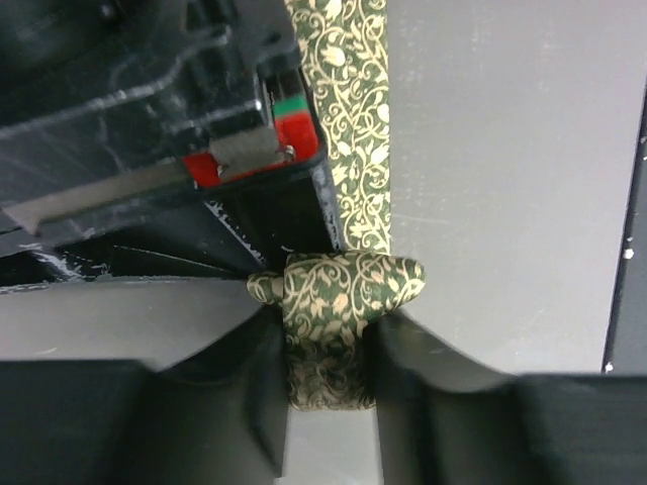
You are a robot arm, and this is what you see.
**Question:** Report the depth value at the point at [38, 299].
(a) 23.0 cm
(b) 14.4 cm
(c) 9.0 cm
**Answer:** b

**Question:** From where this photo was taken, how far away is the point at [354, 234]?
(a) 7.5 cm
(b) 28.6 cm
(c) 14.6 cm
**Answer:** c

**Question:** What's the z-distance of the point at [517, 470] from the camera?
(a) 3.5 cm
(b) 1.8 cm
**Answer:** a

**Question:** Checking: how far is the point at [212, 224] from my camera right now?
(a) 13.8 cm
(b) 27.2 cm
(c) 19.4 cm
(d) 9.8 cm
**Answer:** d

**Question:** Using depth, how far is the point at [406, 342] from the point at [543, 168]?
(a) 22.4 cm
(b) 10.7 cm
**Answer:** b

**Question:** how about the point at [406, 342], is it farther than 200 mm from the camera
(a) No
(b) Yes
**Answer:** a

